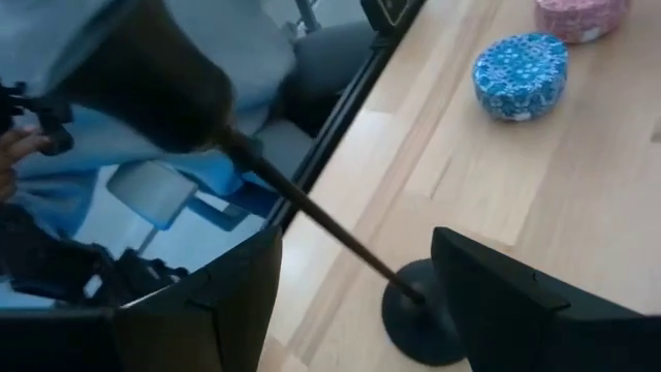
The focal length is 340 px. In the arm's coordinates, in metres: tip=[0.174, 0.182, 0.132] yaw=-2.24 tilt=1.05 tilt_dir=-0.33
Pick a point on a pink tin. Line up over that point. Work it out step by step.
Pink tin: pixel (579, 20)
Going straight down, the gripper lands at: (460, 325)
Gap right in the picture ≈ 0.134 m
Gap up in the picture ≈ 0.193 m
Picture right, in the arm's axes = (cos(yaw), sin(yaw)) = (cos(-2.24), sin(-2.24)) = (-0.620, -0.784)
Picture up, in the arm's axes = (-sin(yaw), cos(yaw)) = (0.784, -0.620)
Move = gap right × picture right + gap up × picture up = 0.134 × (-0.620, -0.784) + 0.193 × (0.784, -0.620) = (0.068, -0.225) m
Target = tip + move = (0.174, 0.182) + (0.068, -0.225) = (0.242, -0.043) m
Distance to move = √(0.068² + (-0.225)²) = 0.235 m
Lined up before the move (within 0.02 m)? 0.235 ≥ 0.02, so no
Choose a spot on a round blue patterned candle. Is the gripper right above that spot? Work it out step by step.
Round blue patterned candle: pixel (520, 68)
Going straight down, the gripper lands at: (460, 325)
Gap right in the picture ≈ 0.084 m
Gap up in the picture ≈ 0.157 m
Picture right, in the arm's axes = (cos(yaw), sin(yaw)) = (cos(-2.24), sin(-2.24)) = (-0.620, -0.784)
Picture up, in the arm's axes = (-sin(yaw), cos(yaw)) = (0.784, -0.620)
Move = gap right × picture right + gap up × picture up = 0.084 × (-0.620, -0.784) + 0.157 × (0.784, -0.620) = (0.071, -0.163) m
Target = tip + move = (0.174, 0.182) + (0.071, -0.163) = (0.245, 0.019) m
Distance to move = √(0.071² + (-0.163)²) = 0.178 m
Lined up (within 0.02 m)? 0.178 ≥ 0.02, so no
